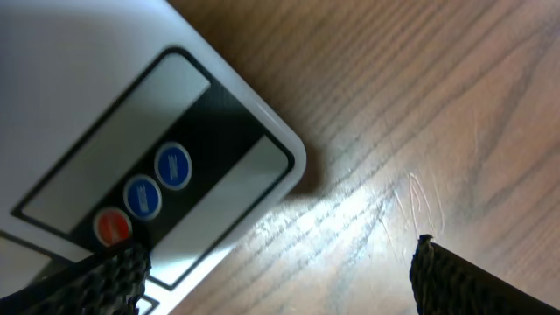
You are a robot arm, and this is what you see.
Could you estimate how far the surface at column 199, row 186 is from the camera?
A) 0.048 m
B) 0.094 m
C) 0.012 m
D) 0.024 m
B
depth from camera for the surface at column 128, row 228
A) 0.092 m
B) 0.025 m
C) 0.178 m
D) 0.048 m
A
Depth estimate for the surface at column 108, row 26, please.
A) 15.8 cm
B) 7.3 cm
B
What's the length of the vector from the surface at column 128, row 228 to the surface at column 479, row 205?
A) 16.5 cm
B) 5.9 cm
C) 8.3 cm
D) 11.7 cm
A
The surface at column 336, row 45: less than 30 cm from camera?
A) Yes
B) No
A
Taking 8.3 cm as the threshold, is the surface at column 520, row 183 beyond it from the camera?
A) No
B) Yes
B
